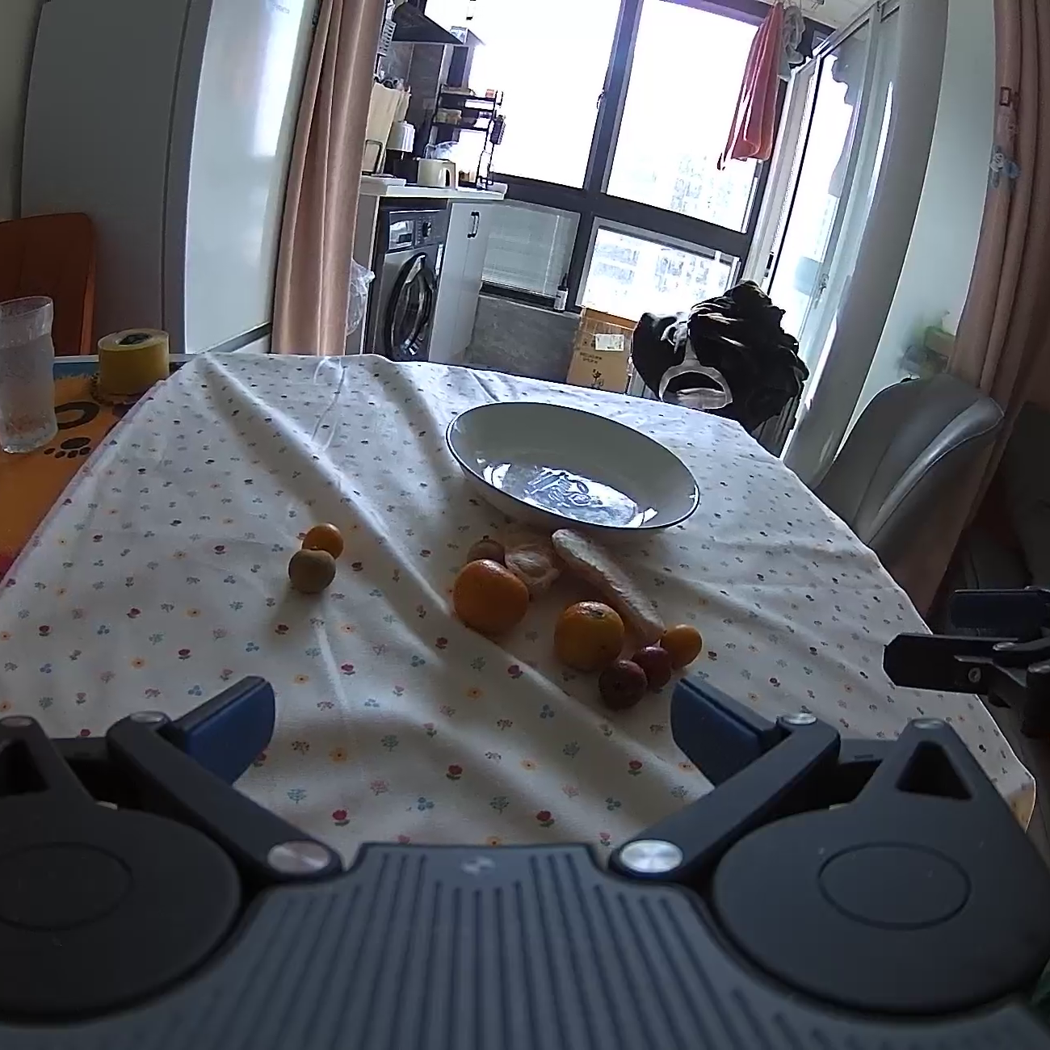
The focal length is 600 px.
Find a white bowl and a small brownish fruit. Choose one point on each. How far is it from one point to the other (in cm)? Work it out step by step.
White bowl: at (547, 464), depth ~ 52.0 cm
Small brownish fruit: at (623, 683), depth ~ 30.1 cm
Difference across the image ~ 14.1 cm
Depth difference = 52.0 - 30.1 = 21.9 cm
Distance = sqrt(difference across the image**2 + depth difference**2) = sqrt(14.1**2 + 21.9**2) = 26.0 cm
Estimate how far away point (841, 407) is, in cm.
130.3
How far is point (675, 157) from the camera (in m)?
2.34
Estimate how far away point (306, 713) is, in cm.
26.8
